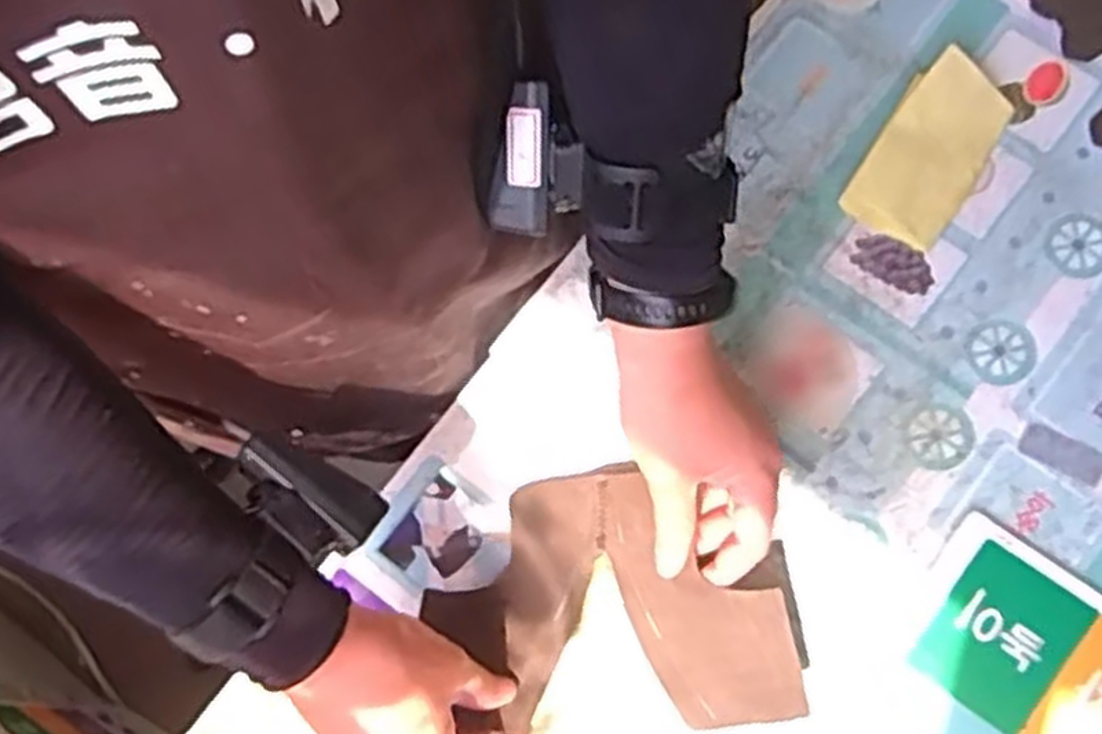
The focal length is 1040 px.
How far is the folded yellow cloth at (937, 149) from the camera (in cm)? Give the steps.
Edge pixels: (982, 70), (873, 234)
Actual span ≈ 11.7 cm
Span in the image = √((982 - 873)² + (234 - 70)²) = 197 px
Depth = focal length · actual span / span in the image = 1040 · 11.7 / 197 = 61.8 cm
